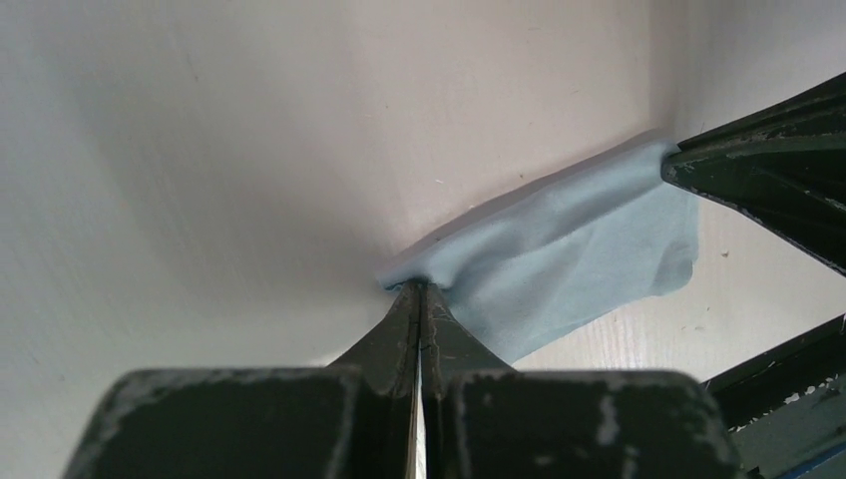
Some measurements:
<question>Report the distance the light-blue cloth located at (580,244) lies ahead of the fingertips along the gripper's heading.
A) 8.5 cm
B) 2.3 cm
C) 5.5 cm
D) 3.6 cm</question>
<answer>B) 2.3 cm</answer>
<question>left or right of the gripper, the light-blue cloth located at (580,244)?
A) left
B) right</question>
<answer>B) right</answer>
